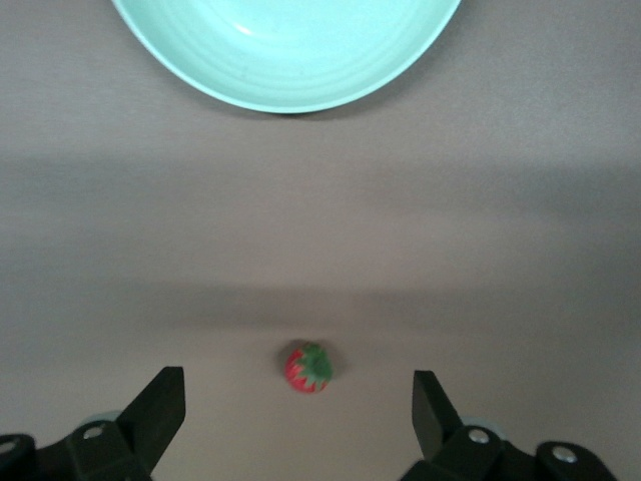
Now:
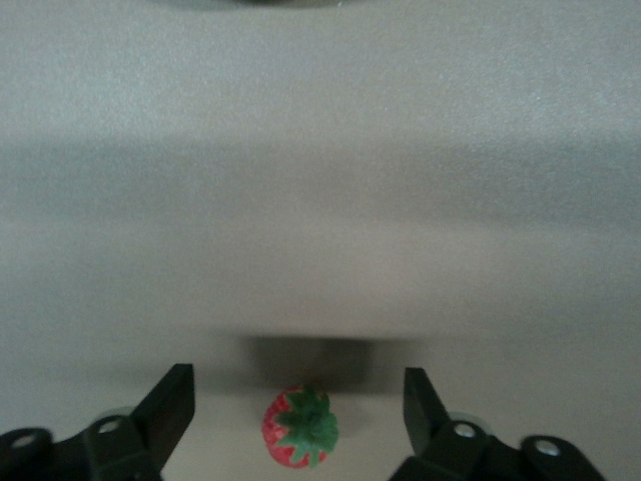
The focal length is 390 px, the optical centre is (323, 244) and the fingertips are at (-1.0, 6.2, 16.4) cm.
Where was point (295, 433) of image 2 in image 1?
[307, 370]
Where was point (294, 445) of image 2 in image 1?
[306, 377]
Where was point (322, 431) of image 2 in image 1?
[323, 369]
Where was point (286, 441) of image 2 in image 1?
[301, 374]
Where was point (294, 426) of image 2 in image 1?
[306, 365]
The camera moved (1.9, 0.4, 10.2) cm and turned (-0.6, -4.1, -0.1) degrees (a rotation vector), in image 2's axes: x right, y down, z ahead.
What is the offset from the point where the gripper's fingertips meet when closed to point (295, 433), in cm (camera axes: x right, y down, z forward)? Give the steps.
Match in image 1: (307, 370)
Lens distortion: small
Without the rotation = (307, 370) rotated by (0.6, 4.1, 0.1) degrees = (335, 365)
Shift in y = 365 - 433 = -68 px
Pixels from centre = 365 - 244 = 121 px
Depth = (focal length × move down - pixels from centre × move ahead) / shift = (390 × 0.4 - 121 × 10.2) / (-68) = (156 - 1234.2) / (-68) = -1078.2 / (-68) = 15.9 cm
Right of the camera = (x - centre x) × depth / focal length = (295 - 323) × 15.9 / 390 = -1.1 cm
Down from the camera = (y - centre y) × depth / focal length = (433 - 244) × 15.9 / 390 = 7.7 cm
From the fingertips = (right, down, depth) - fingertips = (-1.1, 7.7, 15.9) - (-1.0, 6.2, 16.4) = (-0.1, 1.5, -0.5) cm
Between the fingers? maybe
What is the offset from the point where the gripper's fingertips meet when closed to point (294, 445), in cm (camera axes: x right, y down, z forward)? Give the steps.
Match in image 1: (306, 377)
Lens distortion: small
Without the rotation = (306, 377) rotated by (0.6, 4.1, 0.1) degrees = (334, 372)
Shift in y = 372 - 445 = -73 px
Pixels from centre = 372 - 244 = 128 px
Depth = (focal length × move down - pixels from centre × move ahead) / shift = (390 × 0.4 - 128 × 10.2) / (-73) = (156 - 1305.6) / (-73) = -1149.6 / (-73) = 15.7 cm
Right of the camera = (x - centre x) × depth / focal length = (294 - 323) × 15.7 / 390 = -1.2 cm
Down from the camera = (y - centre y) × depth / focal length = (445 - 244) × 15.7 / 390 = 8.1 cm
From the fingertips = (right, down, depth) - fingertips = (-1.2, 8.1, 15.7) - (-1.0, 6.2, 16.4) = (-0.2, 1.9, -0.7) cm
Between the fingers? no
